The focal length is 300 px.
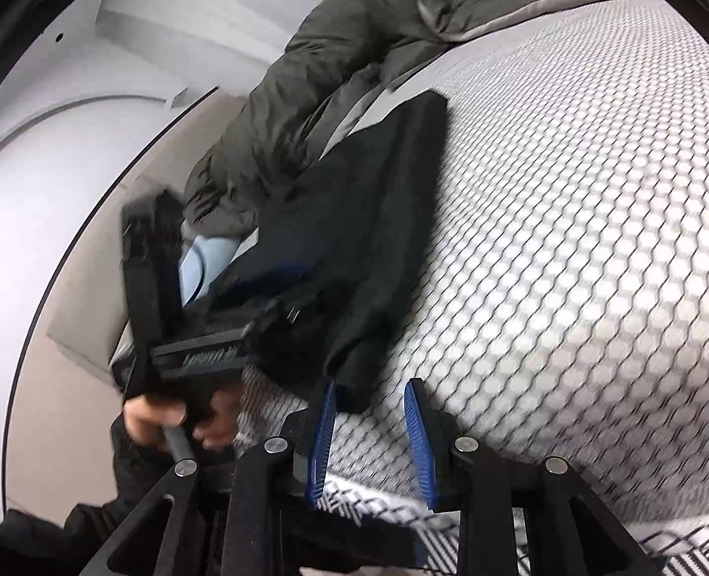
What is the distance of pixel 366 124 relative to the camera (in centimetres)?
60.4

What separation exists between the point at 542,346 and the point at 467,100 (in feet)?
0.979

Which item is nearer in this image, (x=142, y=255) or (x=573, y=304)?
(x=573, y=304)

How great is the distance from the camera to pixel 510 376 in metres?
0.110

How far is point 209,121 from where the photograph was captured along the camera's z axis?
5.478 ft

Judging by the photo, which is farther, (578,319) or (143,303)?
(143,303)

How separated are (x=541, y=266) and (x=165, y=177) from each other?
1837 millimetres

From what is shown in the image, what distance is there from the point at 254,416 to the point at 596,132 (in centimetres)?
32.4

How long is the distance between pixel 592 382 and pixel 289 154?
32.63 inches

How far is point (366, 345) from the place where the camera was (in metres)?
0.163

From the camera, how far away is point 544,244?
127 millimetres

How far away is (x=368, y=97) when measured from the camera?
2.315 feet

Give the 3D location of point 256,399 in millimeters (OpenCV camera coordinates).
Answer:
(-83, 91, 235)

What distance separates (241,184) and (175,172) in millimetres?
996

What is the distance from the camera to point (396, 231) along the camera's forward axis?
20.4cm

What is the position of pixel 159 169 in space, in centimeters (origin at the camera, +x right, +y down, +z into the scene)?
(-111.0, -70.2, 139.3)

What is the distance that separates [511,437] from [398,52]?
2.681 feet

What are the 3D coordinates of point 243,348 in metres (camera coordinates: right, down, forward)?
(-0.047, 0.025, 0.121)

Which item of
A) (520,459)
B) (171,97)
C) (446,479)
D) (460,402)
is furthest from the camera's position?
(171,97)

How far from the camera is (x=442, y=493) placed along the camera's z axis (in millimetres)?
60

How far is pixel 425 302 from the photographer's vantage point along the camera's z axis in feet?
0.555

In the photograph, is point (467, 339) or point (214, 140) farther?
point (214, 140)

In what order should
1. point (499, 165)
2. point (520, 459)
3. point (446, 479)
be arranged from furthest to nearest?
point (499, 165) → point (520, 459) → point (446, 479)
